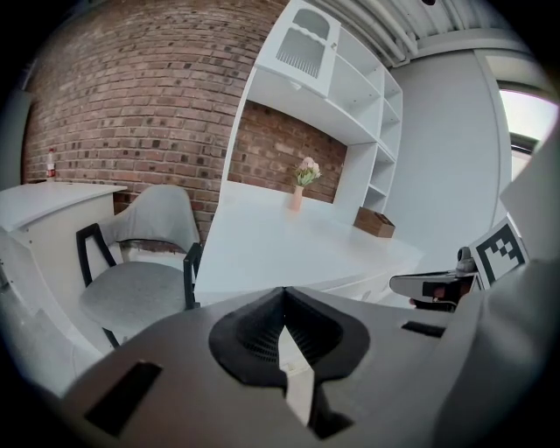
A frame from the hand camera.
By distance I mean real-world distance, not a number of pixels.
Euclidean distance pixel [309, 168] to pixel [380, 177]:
0.594m
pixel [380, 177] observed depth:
0.803m
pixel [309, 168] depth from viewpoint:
0.658m
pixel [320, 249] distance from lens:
0.268m
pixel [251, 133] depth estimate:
0.627m
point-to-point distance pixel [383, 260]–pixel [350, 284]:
0.182m
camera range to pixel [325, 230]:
0.441m
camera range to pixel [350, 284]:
0.193m
